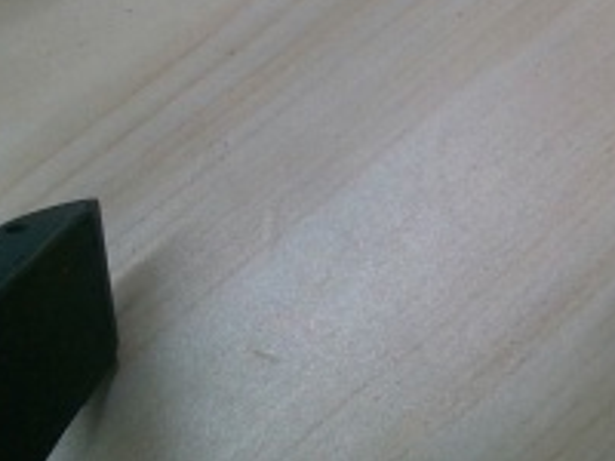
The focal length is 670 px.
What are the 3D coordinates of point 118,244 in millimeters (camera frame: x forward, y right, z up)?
(153, -42, -3)

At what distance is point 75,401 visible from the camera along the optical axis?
97mm

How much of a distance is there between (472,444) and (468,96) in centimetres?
7.8

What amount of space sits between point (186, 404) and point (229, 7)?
0.10m

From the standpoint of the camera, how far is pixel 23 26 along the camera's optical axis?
18.0 cm

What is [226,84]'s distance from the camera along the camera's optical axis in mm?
165

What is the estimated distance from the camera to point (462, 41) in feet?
0.53

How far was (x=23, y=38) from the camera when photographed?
179 millimetres

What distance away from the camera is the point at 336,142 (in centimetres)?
15.5

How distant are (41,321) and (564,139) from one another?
115 millimetres

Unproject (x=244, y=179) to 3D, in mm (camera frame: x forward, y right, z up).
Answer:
(155, -14, 12)

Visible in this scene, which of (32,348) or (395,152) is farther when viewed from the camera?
(395,152)

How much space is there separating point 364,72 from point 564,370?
0.270 feet

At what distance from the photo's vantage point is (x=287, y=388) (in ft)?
0.45

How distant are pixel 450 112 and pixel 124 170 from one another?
77mm

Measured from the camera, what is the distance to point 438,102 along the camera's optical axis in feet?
0.51

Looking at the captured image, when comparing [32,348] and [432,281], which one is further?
[432,281]

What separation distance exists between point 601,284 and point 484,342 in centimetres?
2.8

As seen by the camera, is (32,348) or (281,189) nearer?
(32,348)

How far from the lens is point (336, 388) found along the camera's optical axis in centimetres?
13.5

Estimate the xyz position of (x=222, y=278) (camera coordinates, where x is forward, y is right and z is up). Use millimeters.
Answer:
(146, -18, -10)
